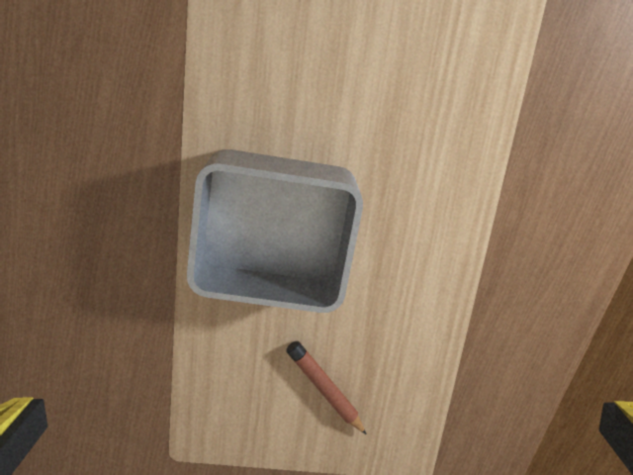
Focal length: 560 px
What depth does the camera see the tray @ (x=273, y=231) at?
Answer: About 43.5 centimetres.
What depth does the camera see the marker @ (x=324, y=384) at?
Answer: About 47.2 centimetres.
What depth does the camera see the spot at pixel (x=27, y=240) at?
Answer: About 43.6 centimetres.
